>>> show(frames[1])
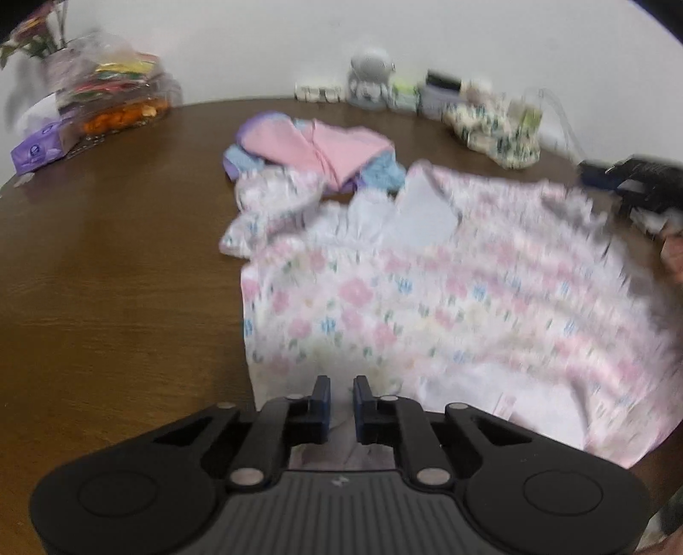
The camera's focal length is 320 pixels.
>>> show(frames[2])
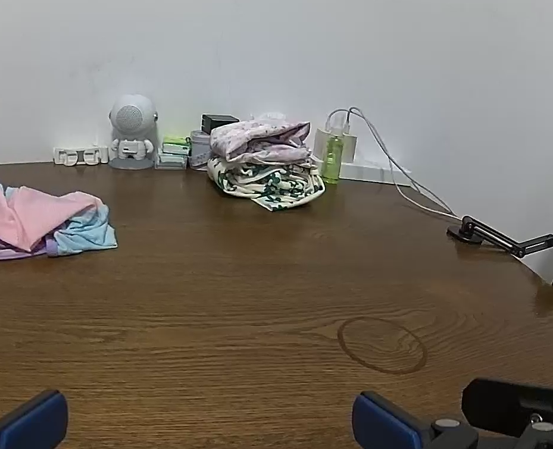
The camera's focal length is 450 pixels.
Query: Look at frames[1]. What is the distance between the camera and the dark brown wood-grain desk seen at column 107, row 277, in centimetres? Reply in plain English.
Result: The camera is separated from the dark brown wood-grain desk seen at column 107, row 277 by 21.4 cm.
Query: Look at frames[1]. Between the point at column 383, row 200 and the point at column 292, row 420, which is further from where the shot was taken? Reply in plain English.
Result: Ranking the point at column 292, row 420 and the point at column 383, row 200 by depth, the farther comes out as the point at column 383, row 200.
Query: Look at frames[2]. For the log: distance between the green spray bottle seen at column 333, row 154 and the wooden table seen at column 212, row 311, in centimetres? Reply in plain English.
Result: The estimated distance from the wooden table seen at column 212, row 311 to the green spray bottle seen at column 333, row 154 is 52.8 cm.
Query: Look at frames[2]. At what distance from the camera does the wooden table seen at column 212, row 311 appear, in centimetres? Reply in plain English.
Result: The scene depth at the wooden table seen at column 212, row 311 is 35.9 cm.
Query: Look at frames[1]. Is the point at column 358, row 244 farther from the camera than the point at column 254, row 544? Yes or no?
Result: yes
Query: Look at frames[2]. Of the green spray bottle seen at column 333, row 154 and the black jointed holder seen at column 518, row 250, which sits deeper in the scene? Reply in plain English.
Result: In terms of distance to the camera, between the green spray bottle seen at column 333, row 154 and the black jointed holder seen at column 518, row 250 the larger belongs to the green spray bottle.
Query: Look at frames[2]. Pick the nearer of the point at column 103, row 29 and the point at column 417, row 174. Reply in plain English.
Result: When the point at column 103, row 29 and the point at column 417, row 174 are compared by distance to the camera, the closer is the point at column 103, row 29.
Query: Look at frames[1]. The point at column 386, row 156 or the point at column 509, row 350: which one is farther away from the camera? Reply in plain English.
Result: Comparing the point at column 386, row 156 with the point at column 509, row 350, the object at greater depth is the point at column 386, row 156.
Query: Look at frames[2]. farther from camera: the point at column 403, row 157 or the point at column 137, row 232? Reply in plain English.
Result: Of the point at column 403, row 157 and the point at column 137, row 232, the camera is farther from the point at column 403, row 157.
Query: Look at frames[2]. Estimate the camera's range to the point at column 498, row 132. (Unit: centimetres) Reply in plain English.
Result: The point at column 498, row 132 lies at roughly 98.9 cm from the camera.
